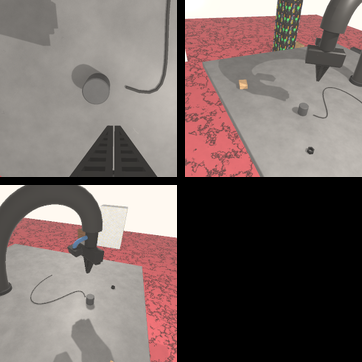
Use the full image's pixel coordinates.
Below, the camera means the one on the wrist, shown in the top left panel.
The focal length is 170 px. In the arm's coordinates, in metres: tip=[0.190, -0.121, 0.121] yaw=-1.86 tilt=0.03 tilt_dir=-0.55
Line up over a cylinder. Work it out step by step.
Cylinder: pixel (96, 89)
Going straight down, the gripper lands at: (113, 81)
Offset right in the image ≈ -0.022 m
Offset up in the image ≈ -0.002 m
Image right, in the arm's axes = (cos(yaw), sin(yaw)) = (cos(-1.86), sin(-1.86)) = (-0.285, -0.958)
Image up, in the arm's axes = (-sin(yaw), cos(yaw)) = (0.958, -0.285)
Move = offset right × image right + offset up × image up = -0.022 × (-0.285, -0.958) + (-0.002) × (0.958, -0.285) = (0.004, 0.022) m
New position = tip + move = (0.190, -0.121) + (0.004, 0.022) = (0.194, -0.099) m
Distance to move = √(0.004² + 0.022²) = 0.022 m
Lined up before moving (within 0.02 m)? 0.022 ≥ 0.02, so no
